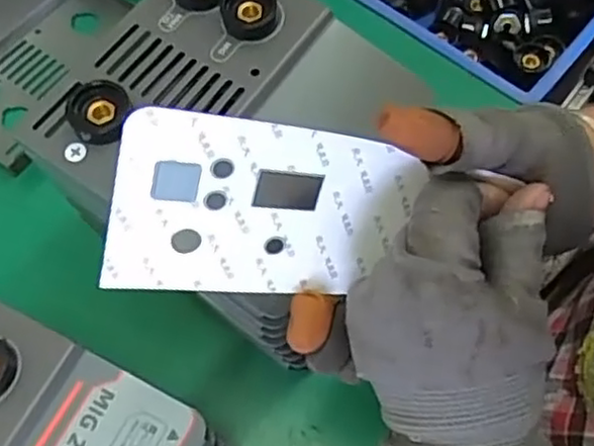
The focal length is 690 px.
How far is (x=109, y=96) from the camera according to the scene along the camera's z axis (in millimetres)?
351

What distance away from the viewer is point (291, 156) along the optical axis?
0.813ft

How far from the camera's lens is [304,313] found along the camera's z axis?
27.6 cm

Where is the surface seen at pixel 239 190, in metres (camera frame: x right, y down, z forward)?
(-0.020, -0.013, 0.252)

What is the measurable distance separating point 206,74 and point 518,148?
0.587 feet

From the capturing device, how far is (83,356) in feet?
1.194

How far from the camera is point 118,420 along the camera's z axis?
1.180ft

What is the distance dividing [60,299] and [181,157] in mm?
255

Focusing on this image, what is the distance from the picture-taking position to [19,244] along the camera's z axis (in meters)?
0.474

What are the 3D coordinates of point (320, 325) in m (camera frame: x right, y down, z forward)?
(0.010, 0.038, 0.275)

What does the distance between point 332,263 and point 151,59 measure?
165 millimetres

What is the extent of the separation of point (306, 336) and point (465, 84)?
0.307m

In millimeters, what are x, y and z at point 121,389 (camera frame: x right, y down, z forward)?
(-85, 80, 363)

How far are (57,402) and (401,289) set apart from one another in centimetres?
20.7

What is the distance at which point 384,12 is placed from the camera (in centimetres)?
54.0

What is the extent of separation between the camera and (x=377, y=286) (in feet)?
0.790

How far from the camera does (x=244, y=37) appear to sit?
0.365 metres
